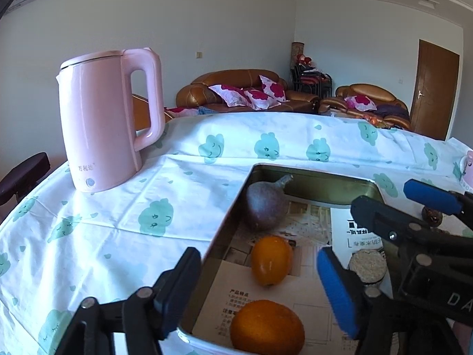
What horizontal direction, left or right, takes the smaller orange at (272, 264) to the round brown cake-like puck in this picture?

right

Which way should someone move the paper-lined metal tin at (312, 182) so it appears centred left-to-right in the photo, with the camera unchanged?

left

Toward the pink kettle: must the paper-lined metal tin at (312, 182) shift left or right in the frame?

left

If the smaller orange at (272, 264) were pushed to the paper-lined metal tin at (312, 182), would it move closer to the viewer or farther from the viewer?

farther

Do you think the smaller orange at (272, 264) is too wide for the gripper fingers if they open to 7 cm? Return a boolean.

False

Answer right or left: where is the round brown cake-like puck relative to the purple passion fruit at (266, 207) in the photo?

right

